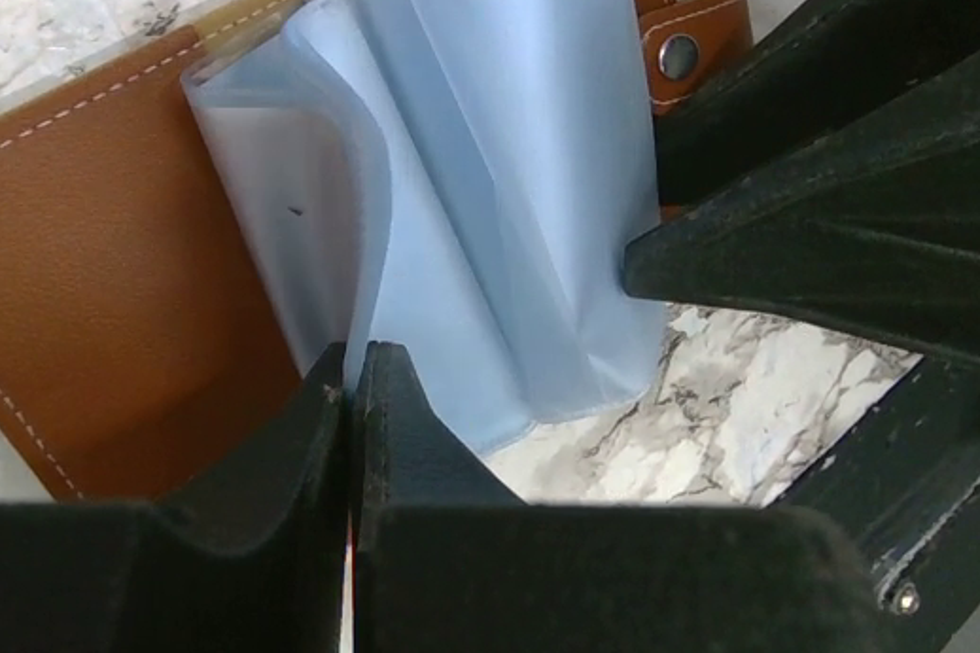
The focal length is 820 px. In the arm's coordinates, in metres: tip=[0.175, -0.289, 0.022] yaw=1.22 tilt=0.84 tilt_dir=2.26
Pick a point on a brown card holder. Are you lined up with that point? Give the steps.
Brown card holder: at (50, 239)
Going straight down, the gripper lands at: (332, 343)
Error right in the picture ~ -0.049 m
Error up in the picture ~ 0.025 m
Picture right, in the arm's axes = (cos(yaw), sin(yaw)) = (cos(1.22), sin(1.22)) = (0.344, 0.939)
Picture up, in the arm's axes = (-sin(yaw), cos(yaw)) = (-0.939, 0.344)
Move = error right * picture right + error up * picture up = -0.049 * (0.344, 0.939) + 0.025 * (-0.939, 0.344) = (-0.040, -0.037) m
Target = tip + move = (0.175, -0.289) + (-0.040, -0.037) = (0.135, -0.326) m
Distance to move = sqrt((-0.040)**2 + (-0.037)**2) = 0.054 m
Lined up (within 0.02 m)? 0.054 >= 0.02, so no
